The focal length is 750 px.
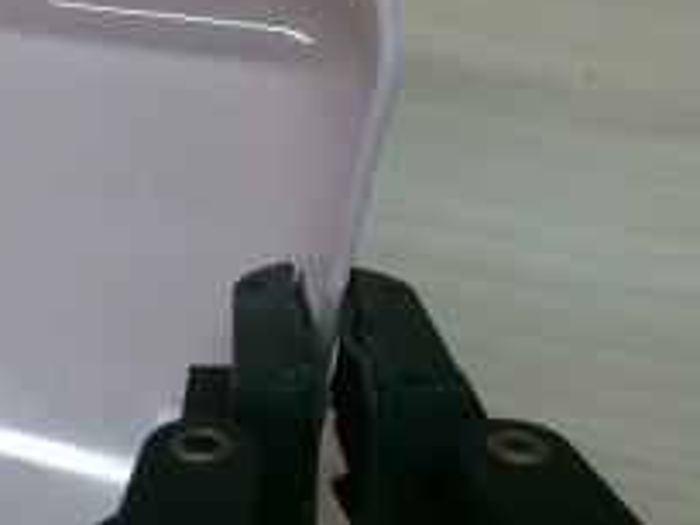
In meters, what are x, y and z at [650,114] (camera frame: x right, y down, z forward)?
(0.095, -0.047, 0.256)

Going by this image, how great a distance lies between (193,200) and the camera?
169mm

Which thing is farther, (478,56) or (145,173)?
(478,56)

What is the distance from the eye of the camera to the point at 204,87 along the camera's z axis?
172 millimetres

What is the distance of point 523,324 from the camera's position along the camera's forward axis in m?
0.238

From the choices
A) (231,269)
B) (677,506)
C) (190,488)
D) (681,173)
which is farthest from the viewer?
(681,173)

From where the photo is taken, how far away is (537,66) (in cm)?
26.3

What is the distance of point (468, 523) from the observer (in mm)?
69

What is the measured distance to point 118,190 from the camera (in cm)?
17.2

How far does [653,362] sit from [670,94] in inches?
3.48

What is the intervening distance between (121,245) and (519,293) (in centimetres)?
12.8

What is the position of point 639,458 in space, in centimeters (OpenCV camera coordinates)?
(8.2, 5.7, 22.5)

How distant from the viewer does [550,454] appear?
0.235ft

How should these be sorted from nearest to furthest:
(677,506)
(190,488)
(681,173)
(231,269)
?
(190,488) → (231,269) → (677,506) → (681,173)

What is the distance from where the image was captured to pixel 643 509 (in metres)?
0.221

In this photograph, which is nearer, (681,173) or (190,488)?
(190,488)

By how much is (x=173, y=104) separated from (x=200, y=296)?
1.83 inches

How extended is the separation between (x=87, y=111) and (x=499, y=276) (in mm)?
135

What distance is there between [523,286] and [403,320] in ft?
0.515

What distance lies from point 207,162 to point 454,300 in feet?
0.335

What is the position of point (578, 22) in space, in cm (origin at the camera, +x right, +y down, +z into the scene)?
(7.6, -8.2, 26.7)

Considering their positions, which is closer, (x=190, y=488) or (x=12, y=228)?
(x=190, y=488)

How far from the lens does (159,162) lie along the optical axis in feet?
0.563
